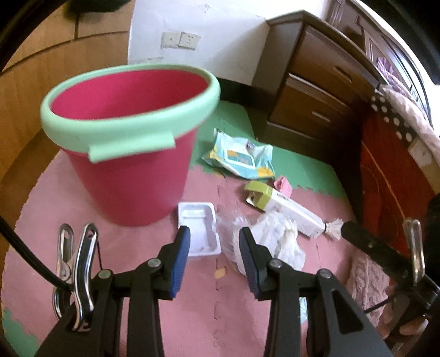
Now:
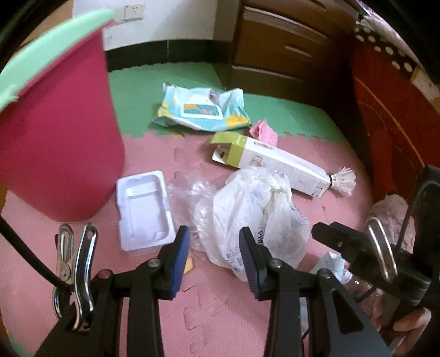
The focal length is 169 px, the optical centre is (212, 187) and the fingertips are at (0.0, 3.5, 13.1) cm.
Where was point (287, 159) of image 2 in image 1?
[297, 209]
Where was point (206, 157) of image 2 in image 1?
[240, 198]
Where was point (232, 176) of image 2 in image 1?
[262, 216]
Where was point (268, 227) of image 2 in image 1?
[281, 253]
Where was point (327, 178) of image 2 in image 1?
[322, 226]
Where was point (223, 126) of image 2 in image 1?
[255, 176]
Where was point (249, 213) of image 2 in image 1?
[271, 242]
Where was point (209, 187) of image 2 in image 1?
[246, 222]
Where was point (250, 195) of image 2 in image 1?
[273, 231]
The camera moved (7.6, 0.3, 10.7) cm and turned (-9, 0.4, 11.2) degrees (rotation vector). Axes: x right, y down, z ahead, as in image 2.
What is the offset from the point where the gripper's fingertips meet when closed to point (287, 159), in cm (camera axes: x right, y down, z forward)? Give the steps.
Same point in image 1: (297, 209)
Lens distortion: too large to triangulate
Depth by eye ≈ 26.1 cm
Right of the camera ≈ 12.6 cm
Down from the camera ≈ -4.6 cm
From the fingertips = (right, down, depth) - fingertips = (12.6, -4.6, 26.1) - (0.0, 3.5, 13.1) = (12.6, -8.1, 13.0) cm
Would the fingertips close on that exact spot? no
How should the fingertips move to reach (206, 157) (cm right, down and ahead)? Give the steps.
Same point in image 1: (240, 198)
Lens distortion: small
Corrected for the turn = (240, 198) rotated by (9, -0.4, -11.2) degrees = (238, 166)
Parallax in x = 238 - 206 = 32 px
Pixels from centre = 238 - 212 = 26 px
Depth = (focal length * move right - pixels from centre * move ahead) / parallax = (169 * 7.6 - 26 * 10.7) / 32 = (1284.4 - 278.2) / 32 = 1006.2 / 32 = 31.4 cm
Right of the camera = (x - centre x) * depth / focal length = (206 - 212) * 31.4 / 169 = -1.1 cm
Down from the camera = (y - centre y) * depth / focal length = (157 - 187) * 31.4 / 169 = -5.6 cm
From the fingertips = (right, down, depth) - fingertips = (-1.1, -5.6, 31.4) - (0.0, 3.5, 13.1) = (-1.1, -9.1, 18.3) cm
Would the fingertips close on that exact spot? no
